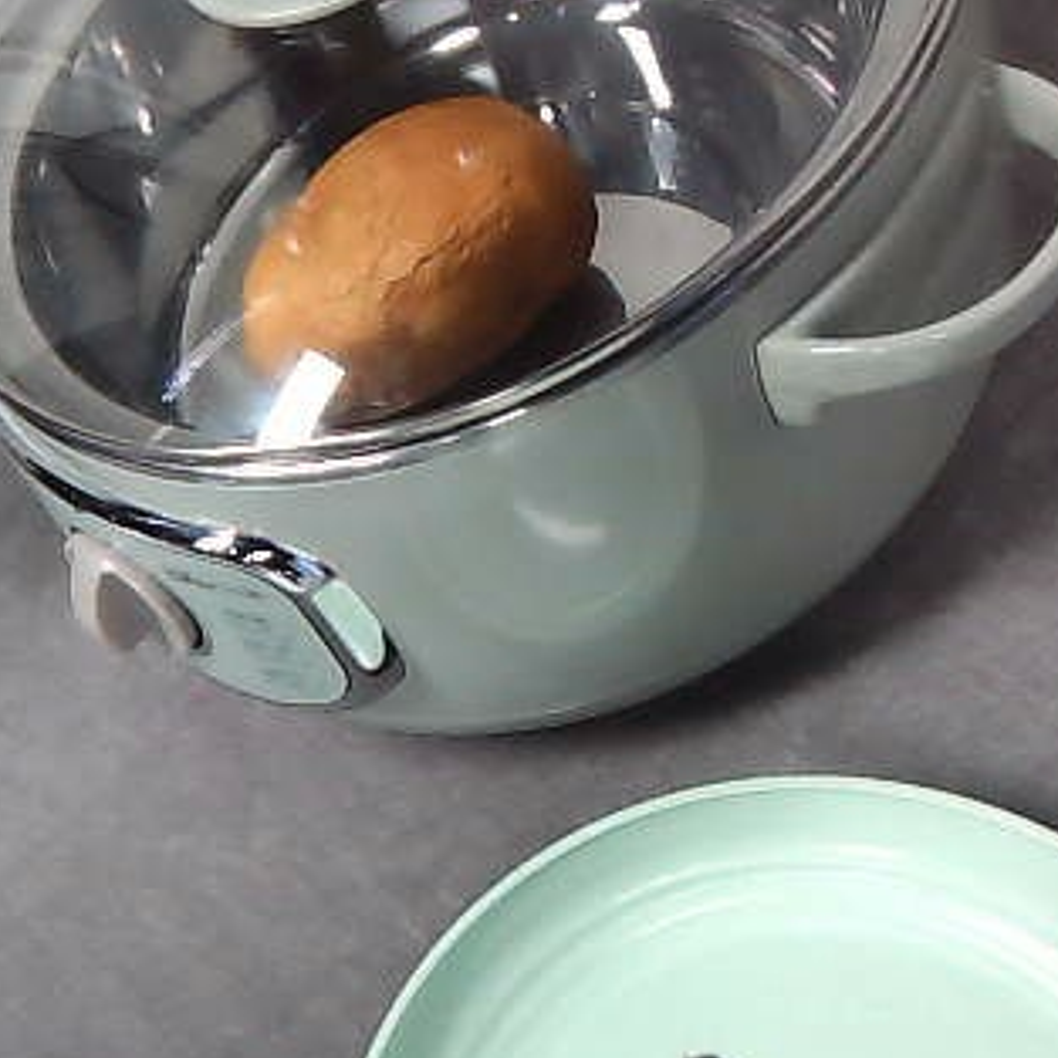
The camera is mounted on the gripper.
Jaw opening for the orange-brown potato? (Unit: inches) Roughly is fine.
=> To fit around the orange-brown potato, the fingers should spread 3 inches.
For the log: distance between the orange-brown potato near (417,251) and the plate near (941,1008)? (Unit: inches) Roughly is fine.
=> In the real scene, the orange-brown potato and the plate are separated by 8 inches, point to point.
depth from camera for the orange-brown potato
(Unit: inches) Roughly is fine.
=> The image puts the orange-brown potato at a depth of 14 inches.
